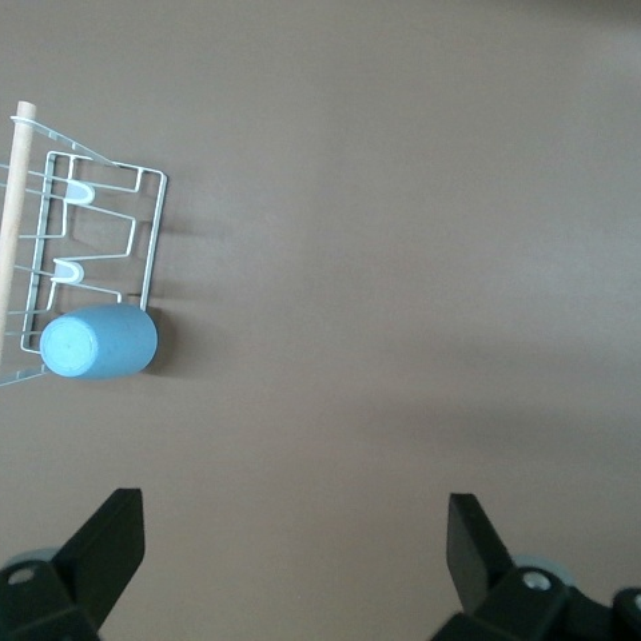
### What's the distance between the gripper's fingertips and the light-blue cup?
34.6 cm

